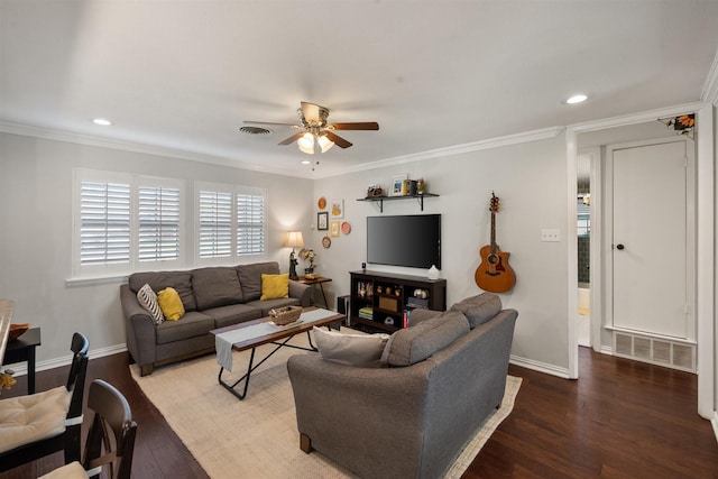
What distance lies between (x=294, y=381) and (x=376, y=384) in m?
0.64

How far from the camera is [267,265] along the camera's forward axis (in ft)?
16.1

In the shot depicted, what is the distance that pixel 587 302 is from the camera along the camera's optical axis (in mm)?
5750

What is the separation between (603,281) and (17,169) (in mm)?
6523

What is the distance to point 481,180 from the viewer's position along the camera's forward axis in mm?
3773

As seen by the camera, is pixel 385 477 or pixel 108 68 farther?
pixel 108 68

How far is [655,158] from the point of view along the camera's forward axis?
351 centimetres

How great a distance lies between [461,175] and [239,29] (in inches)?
117

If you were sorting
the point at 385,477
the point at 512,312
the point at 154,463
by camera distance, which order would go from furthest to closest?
1. the point at 512,312
2. the point at 154,463
3. the point at 385,477

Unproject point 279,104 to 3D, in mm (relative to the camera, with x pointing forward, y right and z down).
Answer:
(2643, -656, -1116)

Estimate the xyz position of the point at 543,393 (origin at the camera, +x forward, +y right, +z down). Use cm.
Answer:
(287, 166, 139)

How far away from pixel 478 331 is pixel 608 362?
8.66ft

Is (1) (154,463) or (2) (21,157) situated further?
(2) (21,157)

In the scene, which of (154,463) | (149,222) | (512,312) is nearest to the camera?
(154,463)

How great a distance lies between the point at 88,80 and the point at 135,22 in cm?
99

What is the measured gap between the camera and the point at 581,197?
236 inches

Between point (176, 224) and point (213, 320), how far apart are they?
1482mm

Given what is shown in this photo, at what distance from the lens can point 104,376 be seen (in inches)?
124

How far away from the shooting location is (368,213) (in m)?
4.96

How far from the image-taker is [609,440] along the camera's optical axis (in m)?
2.21

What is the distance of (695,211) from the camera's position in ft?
10.8

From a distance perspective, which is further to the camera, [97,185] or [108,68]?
[97,185]

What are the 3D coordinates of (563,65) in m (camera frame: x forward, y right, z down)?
(2.03, 1.31, -1.11)
